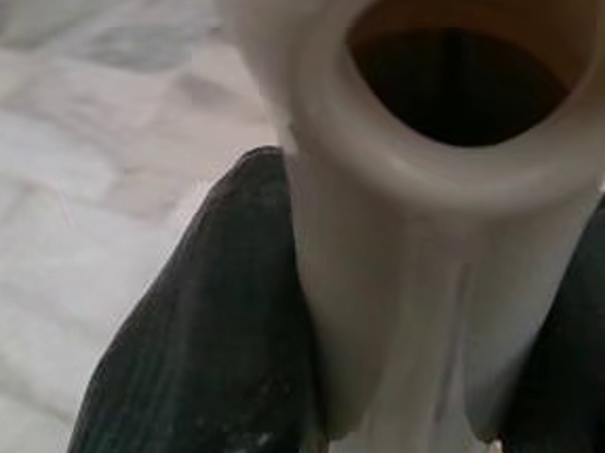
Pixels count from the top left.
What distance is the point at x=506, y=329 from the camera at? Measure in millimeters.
68 mm.
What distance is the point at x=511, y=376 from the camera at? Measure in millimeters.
74 mm.
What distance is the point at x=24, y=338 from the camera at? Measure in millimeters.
1072 mm.
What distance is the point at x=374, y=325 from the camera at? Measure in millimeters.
67 mm.
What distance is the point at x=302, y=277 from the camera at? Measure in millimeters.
69 mm.
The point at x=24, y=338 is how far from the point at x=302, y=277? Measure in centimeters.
106.6 cm.
